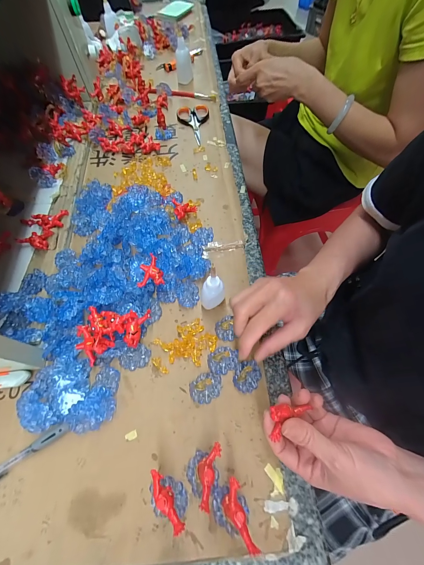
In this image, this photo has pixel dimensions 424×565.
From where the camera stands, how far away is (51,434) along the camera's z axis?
0.884 ft

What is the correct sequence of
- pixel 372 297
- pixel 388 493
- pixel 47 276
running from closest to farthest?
pixel 388 493, pixel 372 297, pixel 47 276

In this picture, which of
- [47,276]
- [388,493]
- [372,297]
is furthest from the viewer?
[47,276]

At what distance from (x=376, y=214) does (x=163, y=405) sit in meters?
0.371

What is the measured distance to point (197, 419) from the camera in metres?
0.282

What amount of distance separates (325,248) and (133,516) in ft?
1.255

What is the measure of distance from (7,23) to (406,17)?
63.0cm

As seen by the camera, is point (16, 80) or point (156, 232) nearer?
point (156, 232)

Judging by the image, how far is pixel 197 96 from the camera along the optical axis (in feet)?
1.856

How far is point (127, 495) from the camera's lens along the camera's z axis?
0.825 feet

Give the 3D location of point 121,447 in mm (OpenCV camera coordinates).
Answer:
(-98, 180, 271)

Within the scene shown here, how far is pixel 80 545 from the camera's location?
0.233 m

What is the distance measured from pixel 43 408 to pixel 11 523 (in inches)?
3.99

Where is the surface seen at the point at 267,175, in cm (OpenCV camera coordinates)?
(14.1, -27.5, 63.8)

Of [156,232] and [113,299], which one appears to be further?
[156,232]

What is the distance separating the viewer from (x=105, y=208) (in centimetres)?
42.2

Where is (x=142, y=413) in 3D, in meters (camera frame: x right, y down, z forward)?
(-0.079, 0.150, 0.286)

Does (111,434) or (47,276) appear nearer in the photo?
(111,434)

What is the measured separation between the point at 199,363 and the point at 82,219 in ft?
0.970

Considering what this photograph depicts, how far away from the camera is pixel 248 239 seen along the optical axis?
0.398 m

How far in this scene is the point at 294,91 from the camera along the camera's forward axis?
467 millimetres

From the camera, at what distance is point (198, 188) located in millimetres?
440

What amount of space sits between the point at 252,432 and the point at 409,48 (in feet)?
1.883
